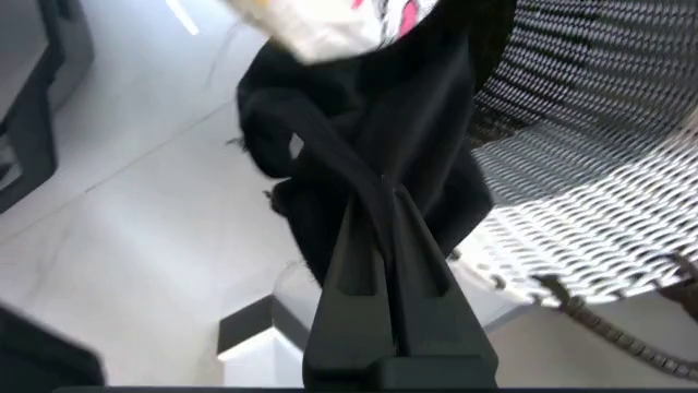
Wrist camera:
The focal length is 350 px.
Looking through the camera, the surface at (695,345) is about 83.6 centimeters away.
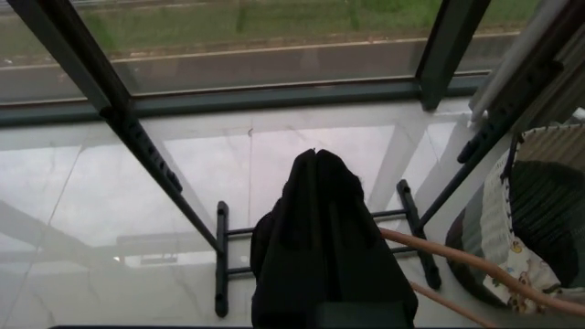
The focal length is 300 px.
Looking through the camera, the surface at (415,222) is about 108.1 centimeters away.
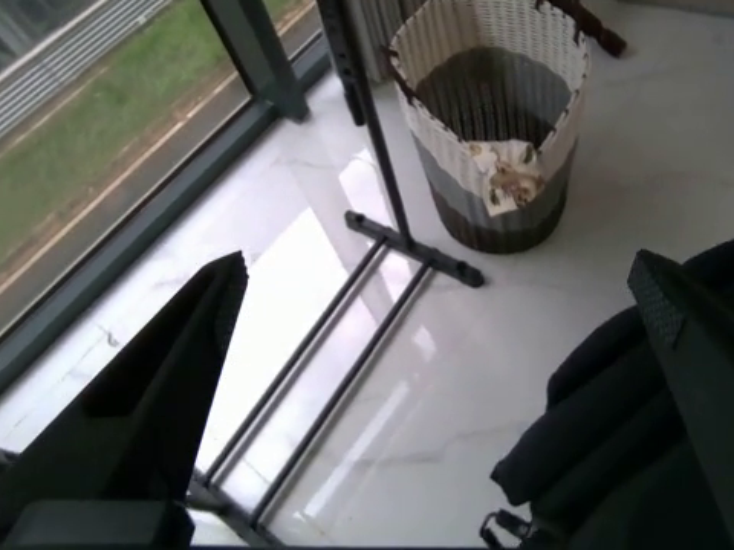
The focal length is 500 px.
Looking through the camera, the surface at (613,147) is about 130.3 centimeters away.
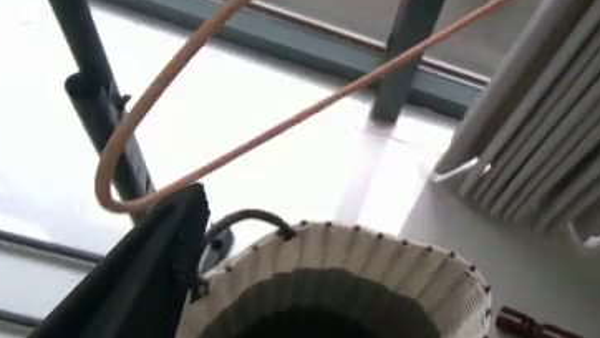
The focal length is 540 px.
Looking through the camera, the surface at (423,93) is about 128.2 centimeters away.
